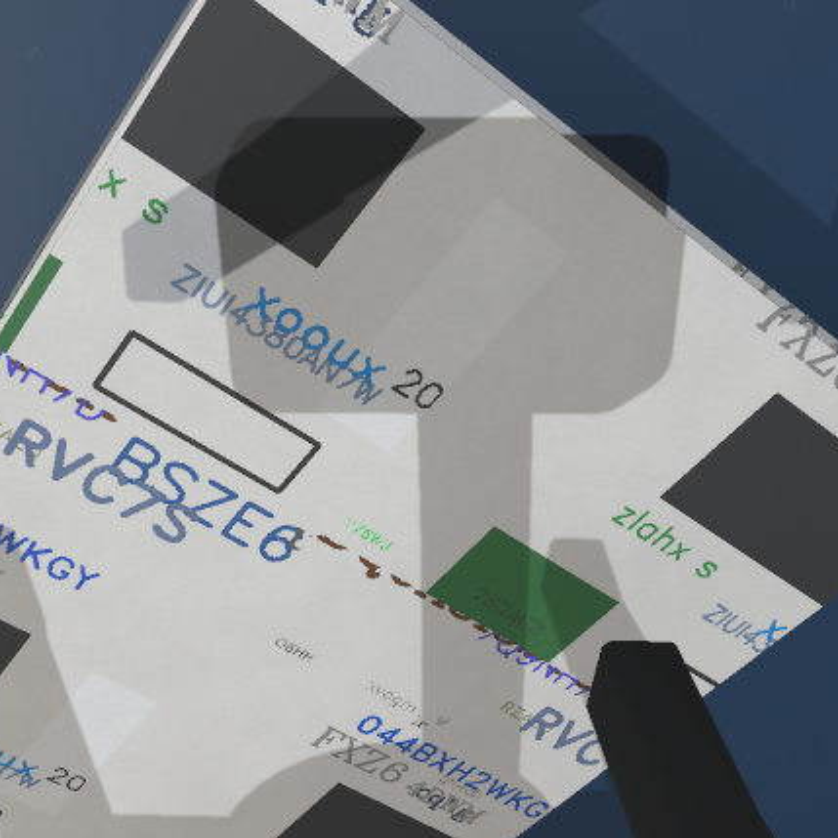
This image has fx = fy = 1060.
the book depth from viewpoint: 7.4 in
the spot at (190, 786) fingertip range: 4.6 in
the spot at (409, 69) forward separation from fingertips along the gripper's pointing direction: 2.4 in
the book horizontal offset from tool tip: Right 0.6 in
